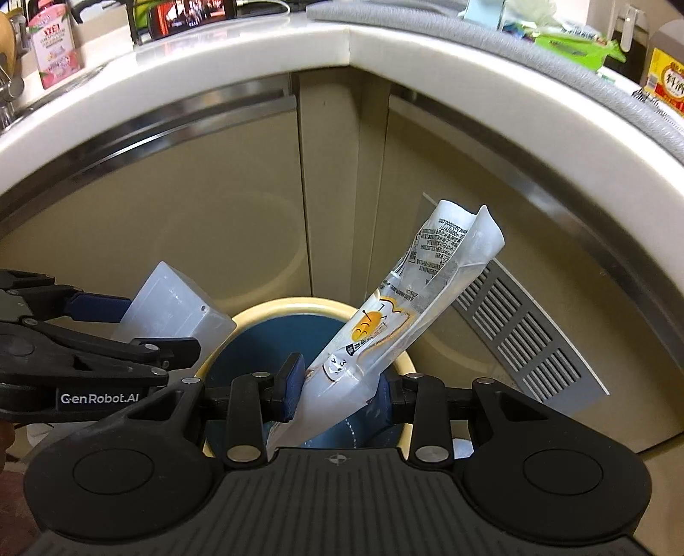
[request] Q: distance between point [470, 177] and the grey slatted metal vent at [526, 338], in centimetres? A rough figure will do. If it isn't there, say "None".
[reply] 13 cm.
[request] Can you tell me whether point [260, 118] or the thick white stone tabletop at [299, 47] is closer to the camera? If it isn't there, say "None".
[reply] The thick white stone tabletop at [299, 47].
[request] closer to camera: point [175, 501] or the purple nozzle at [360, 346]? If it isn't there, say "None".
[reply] None
